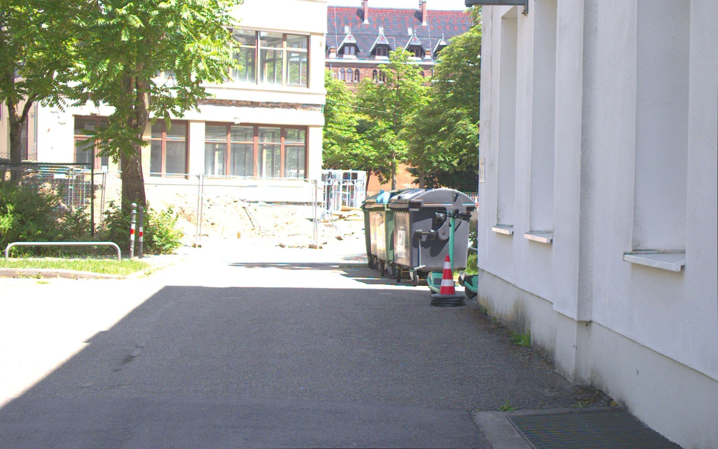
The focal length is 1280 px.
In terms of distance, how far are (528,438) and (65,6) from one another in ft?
64.0

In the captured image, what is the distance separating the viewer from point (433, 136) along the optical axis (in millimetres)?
68678

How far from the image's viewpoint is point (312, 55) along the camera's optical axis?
60.5 m

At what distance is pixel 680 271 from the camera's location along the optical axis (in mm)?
7092

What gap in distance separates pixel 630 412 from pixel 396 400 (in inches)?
63.3

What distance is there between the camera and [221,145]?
226ft

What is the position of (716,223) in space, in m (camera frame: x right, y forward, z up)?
(1.85, 6.60, -0.02)

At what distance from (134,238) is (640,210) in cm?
1967

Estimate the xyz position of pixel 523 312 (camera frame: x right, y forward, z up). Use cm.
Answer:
(166, 1273, -92)

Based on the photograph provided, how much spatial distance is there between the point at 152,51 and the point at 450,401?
16976 mm

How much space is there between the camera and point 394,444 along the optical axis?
7.37m

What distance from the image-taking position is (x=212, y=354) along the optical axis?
11.2m

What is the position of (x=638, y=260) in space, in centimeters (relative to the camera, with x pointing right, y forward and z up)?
(178, 810, -26)

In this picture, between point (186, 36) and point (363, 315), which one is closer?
point (363, 315)

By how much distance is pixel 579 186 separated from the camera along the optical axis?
31.5ft

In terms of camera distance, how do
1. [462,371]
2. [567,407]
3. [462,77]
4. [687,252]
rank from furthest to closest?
1. [462,77]
2. [462,371]
3. [567,407]
4. [687,252]

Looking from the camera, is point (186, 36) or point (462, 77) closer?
point (186, 36)

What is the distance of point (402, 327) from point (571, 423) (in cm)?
510

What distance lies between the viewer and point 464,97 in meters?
68.2

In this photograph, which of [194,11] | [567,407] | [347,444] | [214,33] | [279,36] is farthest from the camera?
[279,36]

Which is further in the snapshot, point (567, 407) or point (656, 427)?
point (567, 407)

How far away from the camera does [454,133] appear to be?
222 ft

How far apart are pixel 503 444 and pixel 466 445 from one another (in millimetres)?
247
